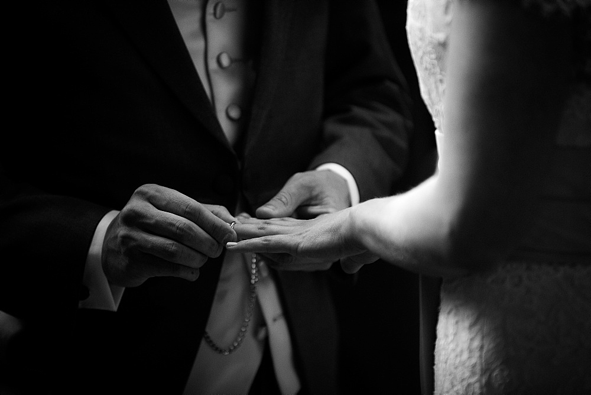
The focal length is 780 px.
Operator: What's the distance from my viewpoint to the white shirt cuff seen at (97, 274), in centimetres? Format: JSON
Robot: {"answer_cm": 87.8}
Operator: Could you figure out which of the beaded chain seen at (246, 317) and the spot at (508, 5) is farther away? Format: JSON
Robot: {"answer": "beaded chain seen at (246, 317)"}
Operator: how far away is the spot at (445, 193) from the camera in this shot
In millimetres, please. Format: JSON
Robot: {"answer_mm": 615}
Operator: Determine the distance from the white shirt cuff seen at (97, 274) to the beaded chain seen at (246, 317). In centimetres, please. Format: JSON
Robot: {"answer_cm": 19.5}
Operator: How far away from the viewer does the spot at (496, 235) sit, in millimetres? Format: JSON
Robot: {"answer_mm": 619}
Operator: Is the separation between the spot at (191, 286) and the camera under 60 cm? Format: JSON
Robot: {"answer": false}
